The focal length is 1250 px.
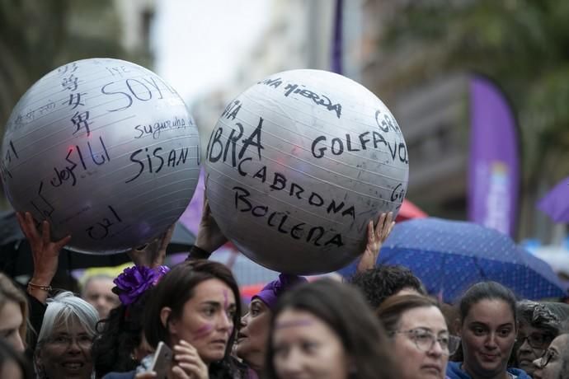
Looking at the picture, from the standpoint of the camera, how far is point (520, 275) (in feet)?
25.9

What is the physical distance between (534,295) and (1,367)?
4.99 m

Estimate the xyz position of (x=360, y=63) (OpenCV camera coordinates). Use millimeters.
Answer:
(3613, -5956, 59156)

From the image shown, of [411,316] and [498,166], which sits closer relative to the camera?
[411,316]

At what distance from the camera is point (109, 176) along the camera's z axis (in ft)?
16.7

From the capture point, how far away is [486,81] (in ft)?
55.3

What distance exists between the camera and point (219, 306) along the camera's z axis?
4289 mm

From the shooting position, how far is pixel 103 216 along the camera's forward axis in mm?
5145

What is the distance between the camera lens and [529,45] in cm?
2445

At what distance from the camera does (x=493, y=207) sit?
1562 cm

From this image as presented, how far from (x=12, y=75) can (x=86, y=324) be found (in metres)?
18.8

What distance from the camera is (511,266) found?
7.87 metres

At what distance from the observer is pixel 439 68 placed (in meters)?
27.1

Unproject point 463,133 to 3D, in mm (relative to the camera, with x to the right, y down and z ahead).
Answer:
(3940, -1246, 27562)

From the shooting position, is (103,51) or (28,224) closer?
(28,224)

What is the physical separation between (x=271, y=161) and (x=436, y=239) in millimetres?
3393

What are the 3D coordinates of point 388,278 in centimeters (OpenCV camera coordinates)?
(40, 34, 477)

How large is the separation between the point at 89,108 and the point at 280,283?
1.08 metres

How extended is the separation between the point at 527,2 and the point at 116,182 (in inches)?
816

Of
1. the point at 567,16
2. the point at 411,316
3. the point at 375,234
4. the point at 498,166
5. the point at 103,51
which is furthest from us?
the point at 103,51

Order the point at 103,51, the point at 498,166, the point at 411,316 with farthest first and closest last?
the point at 103,51 → the point at 498,166 → the point at 411,316

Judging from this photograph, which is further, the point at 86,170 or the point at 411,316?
the point at 86,170

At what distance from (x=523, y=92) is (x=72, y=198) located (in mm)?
20852
